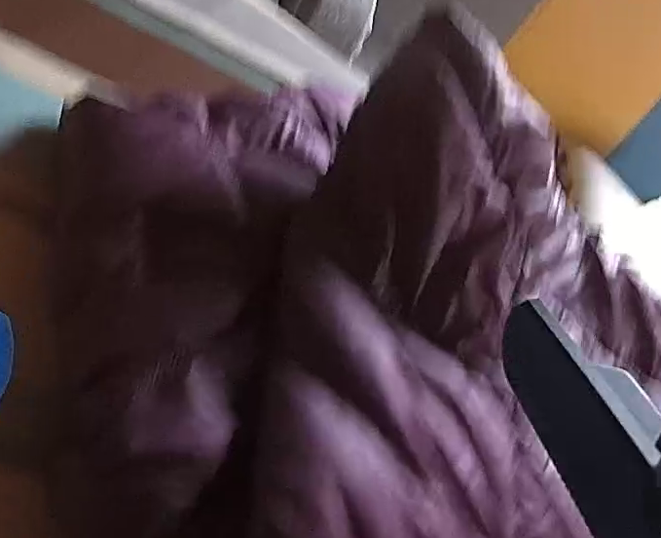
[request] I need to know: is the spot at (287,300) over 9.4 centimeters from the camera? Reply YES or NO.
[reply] YES
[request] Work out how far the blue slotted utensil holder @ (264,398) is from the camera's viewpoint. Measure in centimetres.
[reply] I'd need a view that shows the blue slotted utensil holder, and this one doesn't.
